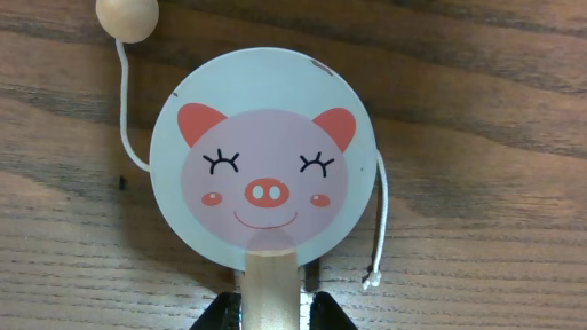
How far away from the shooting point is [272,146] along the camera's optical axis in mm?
81

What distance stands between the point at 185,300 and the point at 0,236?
1.99 inches

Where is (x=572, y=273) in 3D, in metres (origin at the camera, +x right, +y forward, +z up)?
(0.080, 0.110, -0.031)

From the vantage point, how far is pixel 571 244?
107 millimetres

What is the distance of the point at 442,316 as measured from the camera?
10.9cm

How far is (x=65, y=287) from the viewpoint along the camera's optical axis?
0.310 ft

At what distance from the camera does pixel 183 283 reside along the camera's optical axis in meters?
0.098

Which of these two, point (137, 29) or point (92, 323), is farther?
point (92, 323)

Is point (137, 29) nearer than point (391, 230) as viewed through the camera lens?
Yes

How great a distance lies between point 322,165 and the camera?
0.276ft

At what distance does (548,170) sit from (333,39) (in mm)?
66

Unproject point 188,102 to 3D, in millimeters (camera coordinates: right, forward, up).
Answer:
(-22, 78, 13)

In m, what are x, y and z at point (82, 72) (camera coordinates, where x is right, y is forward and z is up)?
(-0.048, 0.082, 0.021)

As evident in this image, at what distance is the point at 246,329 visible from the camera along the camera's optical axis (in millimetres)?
85

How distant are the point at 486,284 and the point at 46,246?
12.1 cm

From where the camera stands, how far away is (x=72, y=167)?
8.7 cm

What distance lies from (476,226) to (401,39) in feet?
0.176

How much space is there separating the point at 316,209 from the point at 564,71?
2.69 inches

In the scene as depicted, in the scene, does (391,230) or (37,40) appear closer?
(37,40)

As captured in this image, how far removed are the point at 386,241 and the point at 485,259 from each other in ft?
0.097

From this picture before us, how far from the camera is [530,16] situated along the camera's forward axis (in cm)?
9.0
